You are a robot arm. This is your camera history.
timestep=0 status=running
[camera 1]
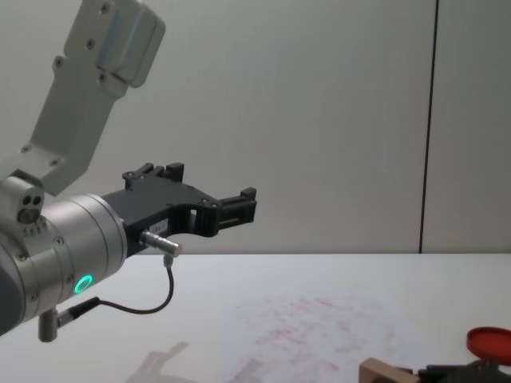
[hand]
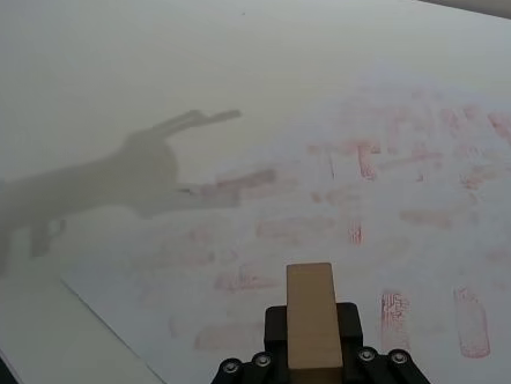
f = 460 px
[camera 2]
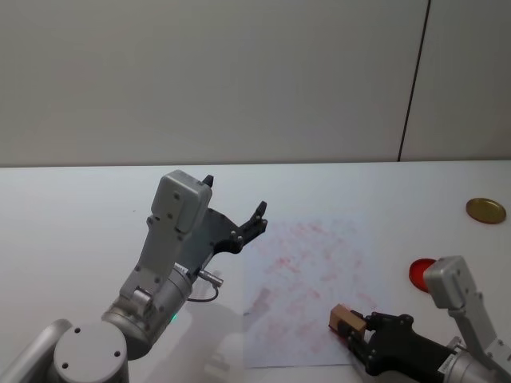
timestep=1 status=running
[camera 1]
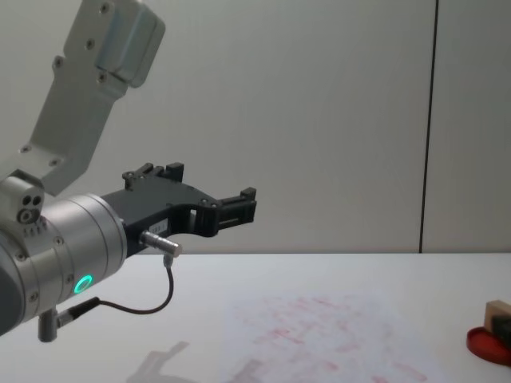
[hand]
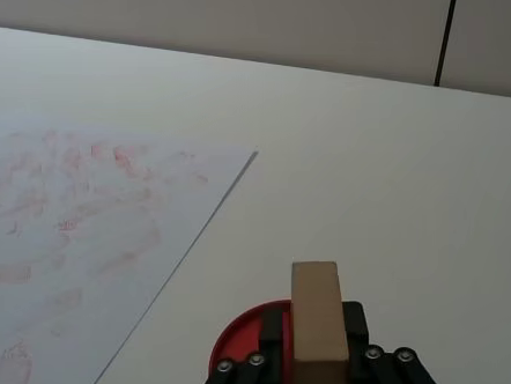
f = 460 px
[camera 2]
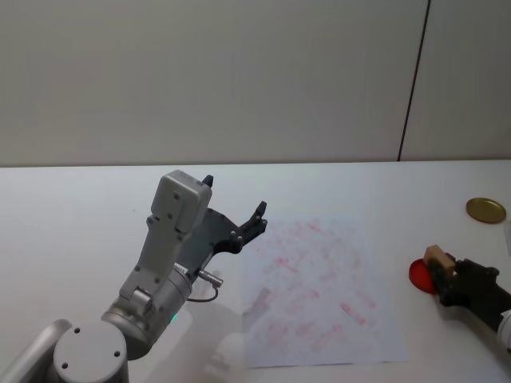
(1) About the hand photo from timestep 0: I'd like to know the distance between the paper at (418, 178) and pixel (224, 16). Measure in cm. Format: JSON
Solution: {"value_cm": 32.1}
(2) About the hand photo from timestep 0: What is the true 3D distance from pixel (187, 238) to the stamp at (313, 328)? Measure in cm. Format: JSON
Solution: {"value_cm": 11.4}
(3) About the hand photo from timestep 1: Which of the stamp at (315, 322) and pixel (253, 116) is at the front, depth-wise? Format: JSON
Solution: {"value": "stamp at (315, 322)"}
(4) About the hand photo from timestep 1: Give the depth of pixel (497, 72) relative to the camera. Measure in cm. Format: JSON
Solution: {"value_cm": 37.6}
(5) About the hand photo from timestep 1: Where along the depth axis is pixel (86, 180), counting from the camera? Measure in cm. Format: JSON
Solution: {"value_cm": 30.5}
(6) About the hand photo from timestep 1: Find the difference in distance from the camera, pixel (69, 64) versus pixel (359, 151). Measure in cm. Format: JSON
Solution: {"value_cm": 13.3}
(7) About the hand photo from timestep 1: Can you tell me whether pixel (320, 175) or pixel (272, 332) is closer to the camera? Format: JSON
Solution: {"value": "pixel (272, 332)"}
